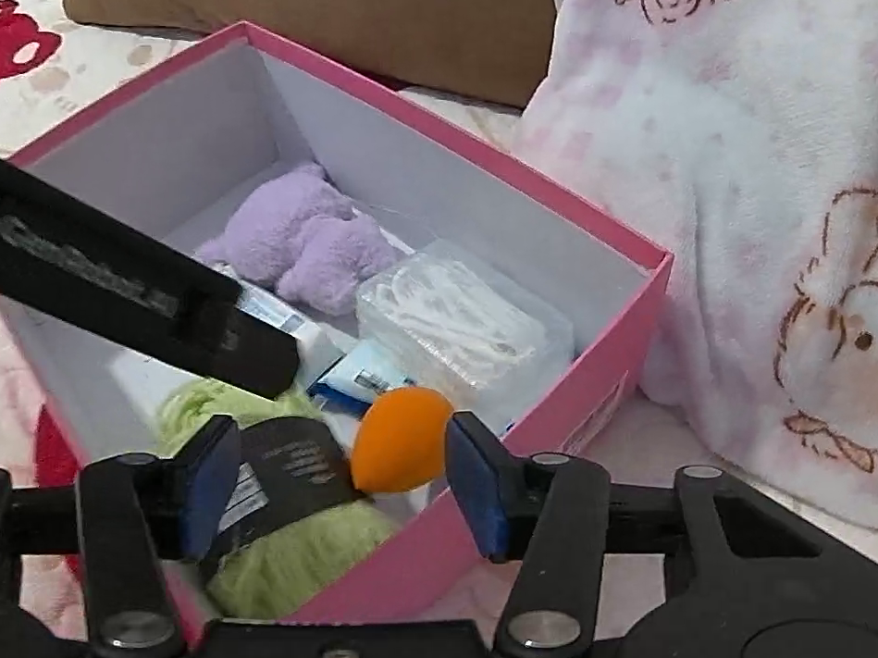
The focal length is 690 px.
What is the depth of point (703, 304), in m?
0.23
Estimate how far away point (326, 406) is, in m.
0.28
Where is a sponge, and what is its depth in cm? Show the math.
Position in the image: (400, 440)
Endpoints: (391, 494), (409, 386)
Span in pixels = √((409 − 391)² + (494 − 386)²) = 109 px
Physical span ≈ 3.7 cm
Depth = focal length × physical span ÷ span in pixels = 690 × 3.7 ÷ 109 = 23.4 cm
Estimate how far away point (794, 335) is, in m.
0.20
